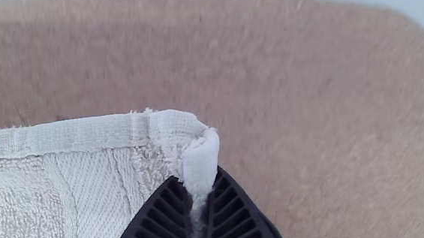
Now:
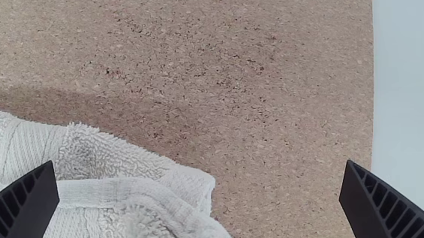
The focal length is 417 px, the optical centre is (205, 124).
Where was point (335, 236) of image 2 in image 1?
out of view
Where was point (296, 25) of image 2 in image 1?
[390, 221]
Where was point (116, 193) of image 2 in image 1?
moved
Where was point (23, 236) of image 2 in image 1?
on the gripper
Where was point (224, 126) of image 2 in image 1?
out of view
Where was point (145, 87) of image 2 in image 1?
out of view
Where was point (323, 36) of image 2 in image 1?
[418, 223]
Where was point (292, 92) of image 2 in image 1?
out of view
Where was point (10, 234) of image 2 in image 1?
on the gripper
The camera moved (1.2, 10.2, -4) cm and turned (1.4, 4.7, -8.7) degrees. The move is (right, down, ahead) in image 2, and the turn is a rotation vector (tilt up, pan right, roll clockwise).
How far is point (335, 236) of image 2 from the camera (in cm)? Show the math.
Match in image 1: out of view, so can't triangulate
Depth by eye ≈ 17.6 cm
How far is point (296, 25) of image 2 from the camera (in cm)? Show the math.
Match in image 1: (390, 221)
Lens distortion: too large to triangulate
Depth by eye ≈ 19.5 cm
